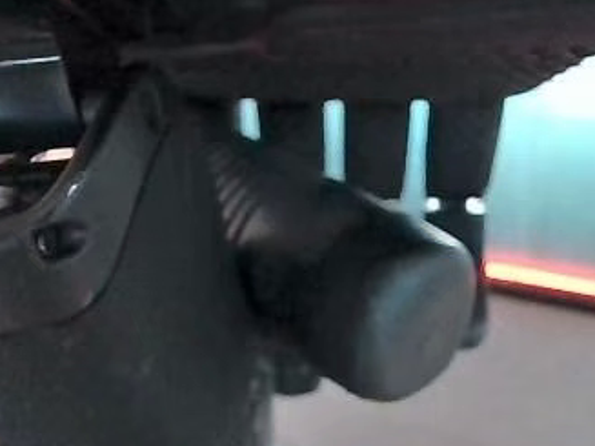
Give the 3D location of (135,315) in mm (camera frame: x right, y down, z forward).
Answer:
(-19, 11, 62)

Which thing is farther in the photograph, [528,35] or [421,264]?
[421,264]

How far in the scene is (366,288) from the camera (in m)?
0.077

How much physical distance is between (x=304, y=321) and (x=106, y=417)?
0.031 metres

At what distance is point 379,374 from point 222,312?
25 millimetres

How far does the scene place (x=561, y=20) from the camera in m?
0.056

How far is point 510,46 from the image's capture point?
6.1cm

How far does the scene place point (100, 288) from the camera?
58 mm

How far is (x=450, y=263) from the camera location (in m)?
0.083

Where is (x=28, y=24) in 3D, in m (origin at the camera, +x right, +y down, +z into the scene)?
(-0.026, -0.019, 0.055)

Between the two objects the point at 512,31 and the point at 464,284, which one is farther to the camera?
the point at 464,284

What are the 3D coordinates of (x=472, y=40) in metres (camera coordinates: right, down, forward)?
(0.018, -0.019, 0.059)

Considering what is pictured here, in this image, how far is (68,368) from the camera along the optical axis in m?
0.060

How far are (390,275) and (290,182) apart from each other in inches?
0.92

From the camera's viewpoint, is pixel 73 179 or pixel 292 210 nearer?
pixel 73 179

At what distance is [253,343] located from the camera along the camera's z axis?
86 millimetres

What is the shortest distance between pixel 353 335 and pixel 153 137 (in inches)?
1.48

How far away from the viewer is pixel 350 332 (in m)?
0.077

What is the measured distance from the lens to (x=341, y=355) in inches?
3.07

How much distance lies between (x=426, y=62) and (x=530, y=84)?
0.018 m
